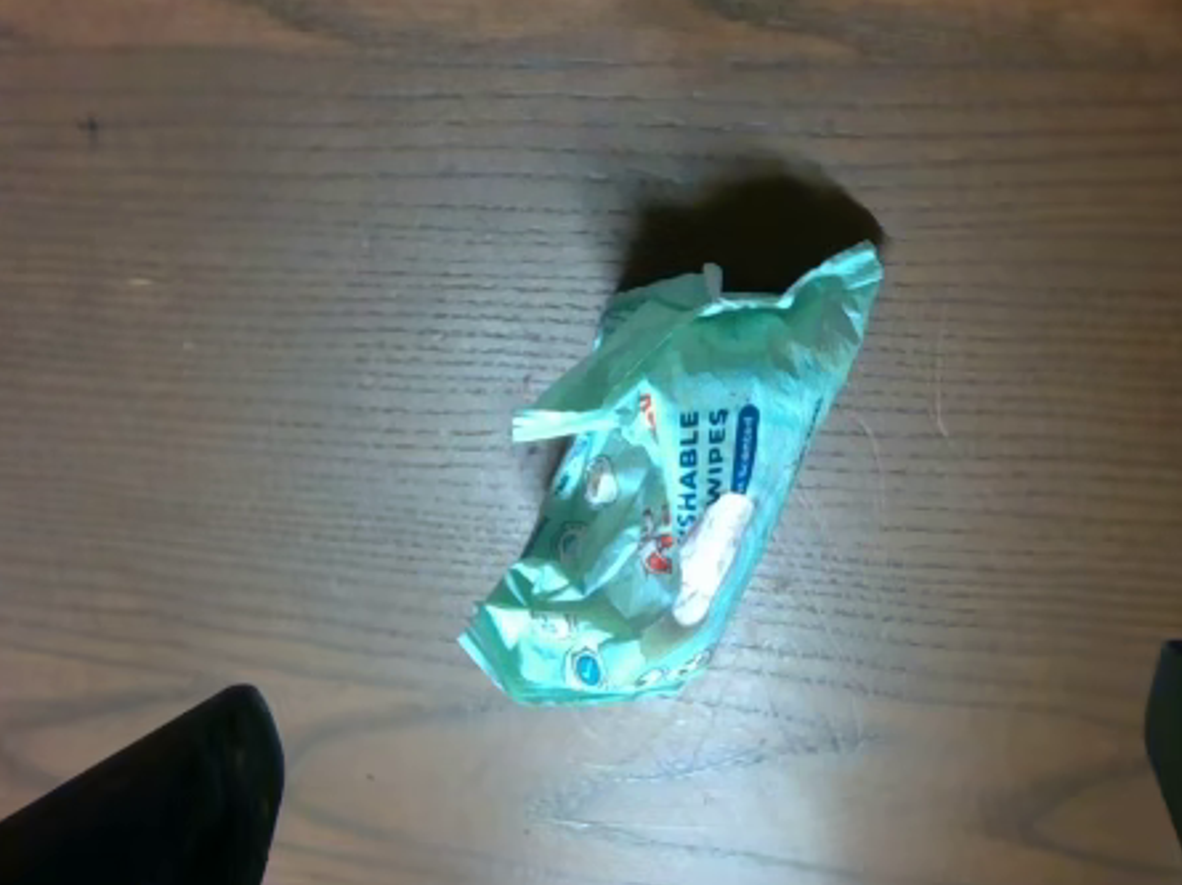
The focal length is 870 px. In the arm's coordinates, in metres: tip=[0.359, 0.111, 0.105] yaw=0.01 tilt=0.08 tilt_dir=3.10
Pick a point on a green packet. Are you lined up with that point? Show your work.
Green packet: pixel (697, 397)
Spot straight below the gripper: (717, 454)
Gap right in the picture ≈ -0.004 m
Gap up in the picture ≈ 0.011 m
Picture right, in the arm's axes = (cos(yaw), sin(yaw)) = (cos(0.01), sin(0.01)) = (1.000, 0.010)
Picture up, in the arm's axes = (-sin(yaw), cos(yaw)) = (-0.010, 1.000)
Move = gap right × picture right + gap up × picture up = -0.004 × (1.000, 0.010) + 0.011 × (-0.010, 1.000) = (-0.004, 0.011) m
New position = tip + move = (0.359, 0.111) + (-0.004, 0.011) = (0.355, 0.122) m
Distance to move = √((-0.004)² + 0.011²) = 0.012 m
Lined up (within 0.02 m)? 0.012 < 0.02, so yes
